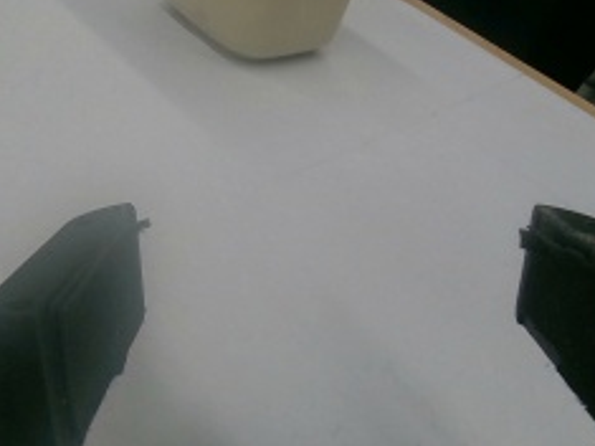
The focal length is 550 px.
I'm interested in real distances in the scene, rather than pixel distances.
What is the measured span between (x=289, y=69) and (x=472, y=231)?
129mm

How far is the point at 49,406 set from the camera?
0.214ft

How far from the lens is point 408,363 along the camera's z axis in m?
0.169

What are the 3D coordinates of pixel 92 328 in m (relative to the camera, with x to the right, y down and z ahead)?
(-0.029, 0.015, 0.077)

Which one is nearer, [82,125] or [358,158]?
[82,125]

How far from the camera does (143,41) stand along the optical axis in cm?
26.2

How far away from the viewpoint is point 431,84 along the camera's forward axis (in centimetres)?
34.1

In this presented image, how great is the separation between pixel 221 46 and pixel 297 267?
0.152m

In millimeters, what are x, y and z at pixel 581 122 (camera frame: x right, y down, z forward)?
(194, -68, 378)

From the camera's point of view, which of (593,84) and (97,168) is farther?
(593,84)

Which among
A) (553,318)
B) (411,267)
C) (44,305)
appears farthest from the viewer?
(411,267)

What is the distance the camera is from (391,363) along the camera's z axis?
0.167 meters

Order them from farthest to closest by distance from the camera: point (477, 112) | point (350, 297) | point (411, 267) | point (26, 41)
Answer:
point (477, 112) > point (26, 41) > point (411, 267) > point (350, 297)

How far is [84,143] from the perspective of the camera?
7.68 inches

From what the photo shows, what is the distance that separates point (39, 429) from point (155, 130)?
0.162 meters

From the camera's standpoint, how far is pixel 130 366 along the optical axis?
13.8cm

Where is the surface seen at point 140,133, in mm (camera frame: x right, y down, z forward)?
(-60, -34, 210)

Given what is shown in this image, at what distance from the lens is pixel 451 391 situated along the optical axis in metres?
0.167

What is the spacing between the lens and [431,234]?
0.733ft

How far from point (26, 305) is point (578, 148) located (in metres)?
0.351

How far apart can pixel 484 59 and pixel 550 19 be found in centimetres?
128.9

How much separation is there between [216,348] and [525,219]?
171 millimetres

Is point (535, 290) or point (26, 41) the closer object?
point (535, 290)
